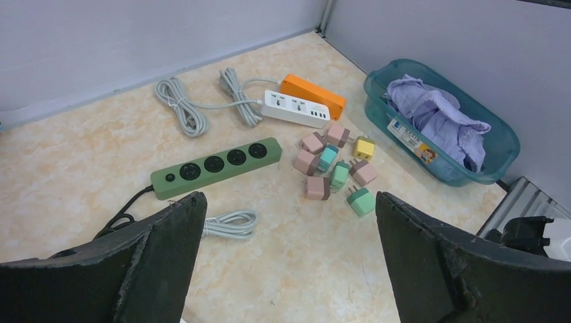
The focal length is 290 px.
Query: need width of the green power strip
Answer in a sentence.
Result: Side to side, the width of the green power strip is about 5.0 centimetres.
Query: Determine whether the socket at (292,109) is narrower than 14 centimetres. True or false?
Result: True.
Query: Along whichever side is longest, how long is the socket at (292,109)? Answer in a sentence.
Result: The overall length of the socket at (292,109) works out to 15.8 centimetres.
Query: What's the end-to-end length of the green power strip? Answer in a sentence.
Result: The actual length of the green power strip is close to 24.6 centimetres.
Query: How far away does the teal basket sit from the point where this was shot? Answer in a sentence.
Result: The distance between the lens and the teal basket is 69.4 centimetres.
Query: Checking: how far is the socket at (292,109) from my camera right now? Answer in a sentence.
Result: By my estimate, the socket at (292,109) is 63.7 centimetres from the camera.
